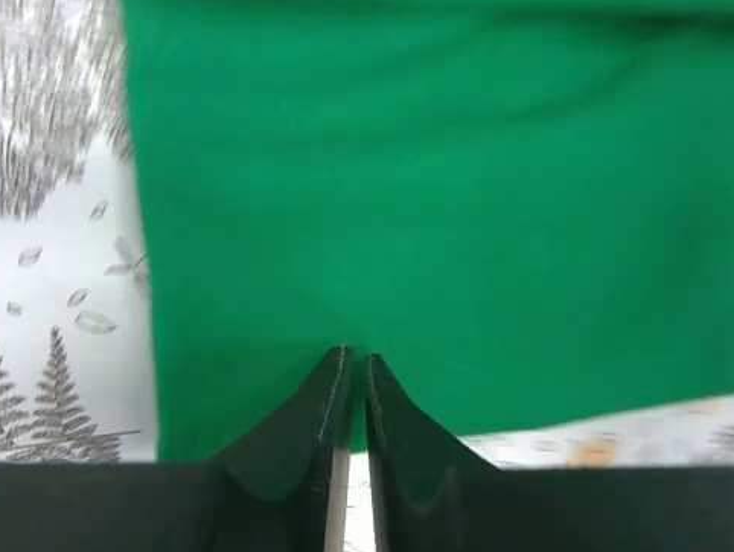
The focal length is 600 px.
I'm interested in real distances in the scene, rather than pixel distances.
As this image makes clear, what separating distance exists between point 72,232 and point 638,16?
0.161 metres

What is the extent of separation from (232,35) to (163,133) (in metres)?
0.029

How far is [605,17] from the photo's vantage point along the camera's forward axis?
0.161 meters

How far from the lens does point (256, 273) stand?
160 mm

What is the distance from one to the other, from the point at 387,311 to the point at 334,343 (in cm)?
1.8

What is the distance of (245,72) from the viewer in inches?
5.76

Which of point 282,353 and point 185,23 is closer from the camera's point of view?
point 185,23

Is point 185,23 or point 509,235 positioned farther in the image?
point 509,235

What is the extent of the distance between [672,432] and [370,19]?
0.592 feet

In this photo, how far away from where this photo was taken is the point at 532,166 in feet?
0.556

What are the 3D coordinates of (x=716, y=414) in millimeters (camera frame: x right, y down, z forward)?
(132, 52, 224)

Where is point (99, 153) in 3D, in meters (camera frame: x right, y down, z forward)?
(-0.068, -0.031, 0.151)

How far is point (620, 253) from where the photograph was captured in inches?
7.20

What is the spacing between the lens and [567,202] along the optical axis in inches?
6.88

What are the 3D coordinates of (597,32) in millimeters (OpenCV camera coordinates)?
(63, -66, 163)

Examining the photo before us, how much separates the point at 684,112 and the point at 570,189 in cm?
4.2

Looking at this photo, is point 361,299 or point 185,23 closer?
point 185,23

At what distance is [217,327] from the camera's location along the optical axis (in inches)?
6.35

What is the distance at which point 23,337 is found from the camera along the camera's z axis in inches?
6.15

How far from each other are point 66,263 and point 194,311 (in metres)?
0.035

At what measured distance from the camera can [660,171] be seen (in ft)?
0.590
